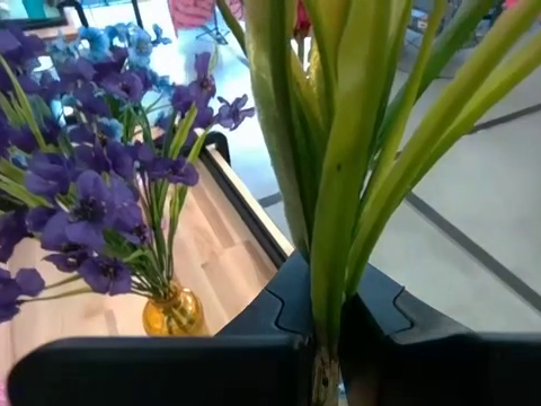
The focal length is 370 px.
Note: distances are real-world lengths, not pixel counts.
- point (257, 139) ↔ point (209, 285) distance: 195 centimeters
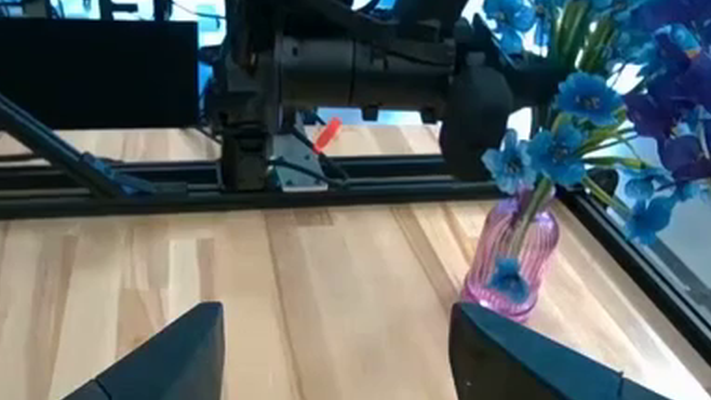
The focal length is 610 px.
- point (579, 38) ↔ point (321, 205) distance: 35 centimeters
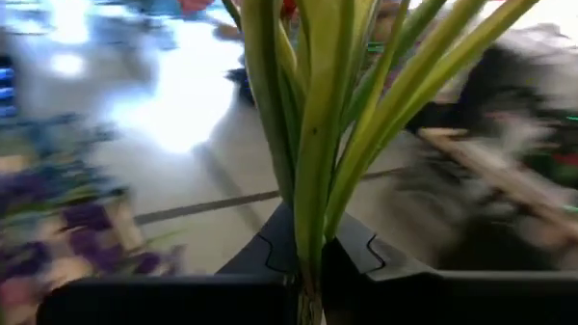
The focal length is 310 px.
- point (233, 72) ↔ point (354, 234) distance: 434 centimeters
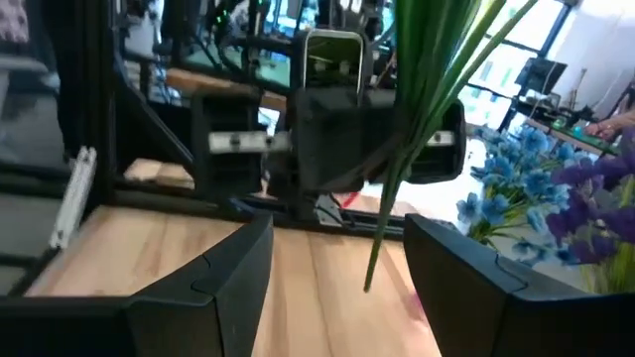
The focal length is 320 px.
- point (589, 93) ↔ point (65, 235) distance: 455 centimeters
